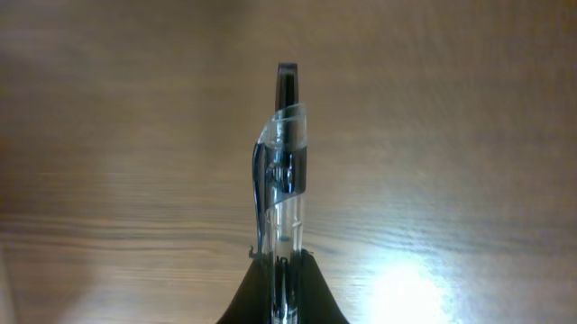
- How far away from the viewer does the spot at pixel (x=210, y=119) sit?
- around 0.224 m
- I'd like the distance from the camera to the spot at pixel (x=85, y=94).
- around 0.231 m
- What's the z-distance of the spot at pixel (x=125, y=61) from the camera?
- around 0.223 m
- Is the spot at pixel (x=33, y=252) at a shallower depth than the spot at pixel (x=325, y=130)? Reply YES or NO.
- NO
